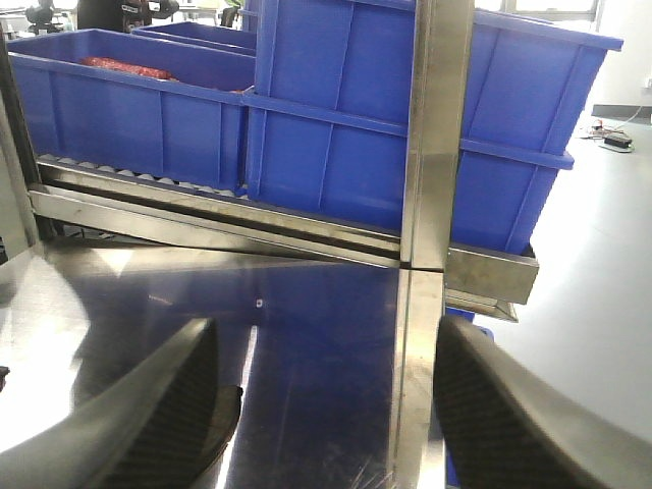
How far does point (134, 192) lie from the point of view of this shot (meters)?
0.806 m.
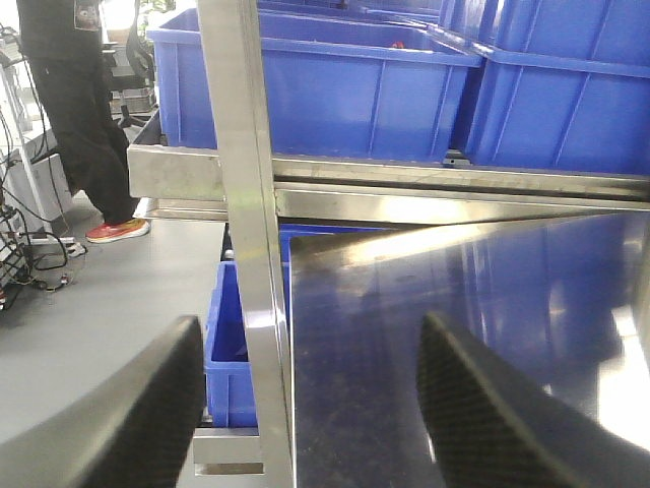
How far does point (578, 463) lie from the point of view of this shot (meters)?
0.064 m.
